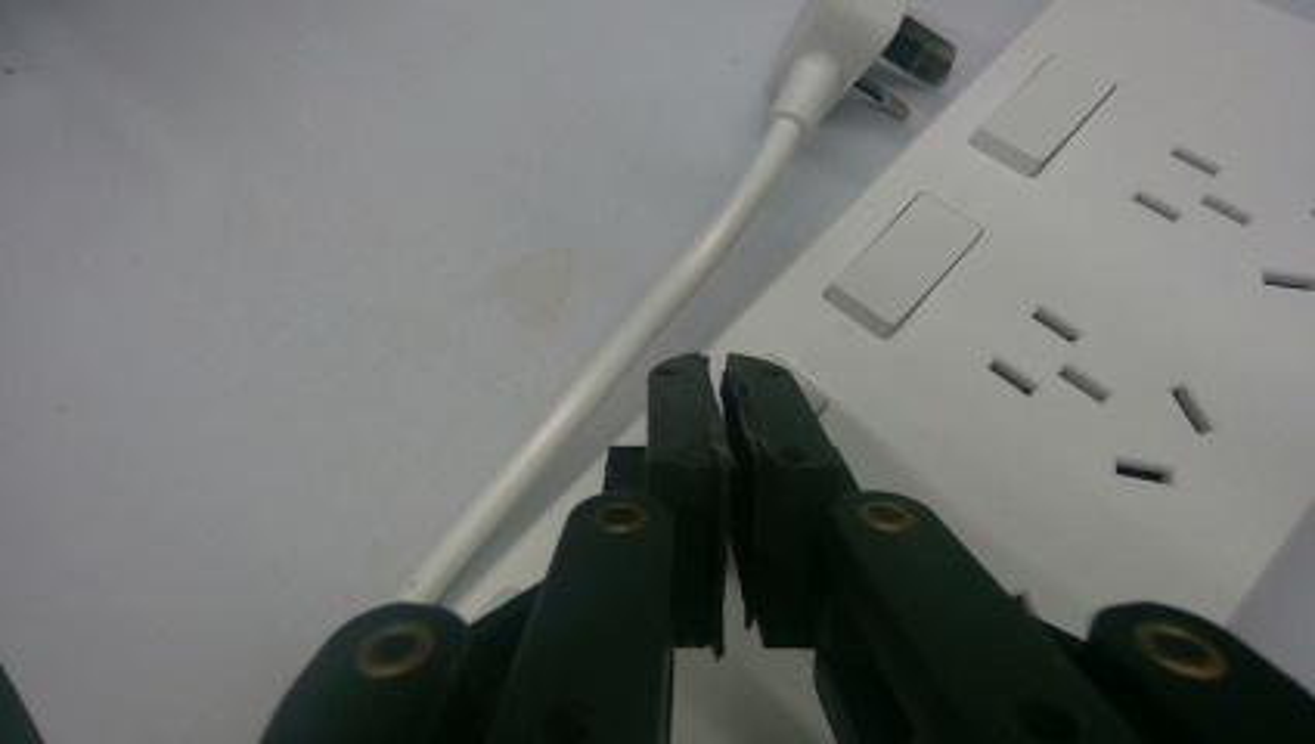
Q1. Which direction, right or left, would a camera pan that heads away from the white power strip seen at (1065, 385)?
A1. left

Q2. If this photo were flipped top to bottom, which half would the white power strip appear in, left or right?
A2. right

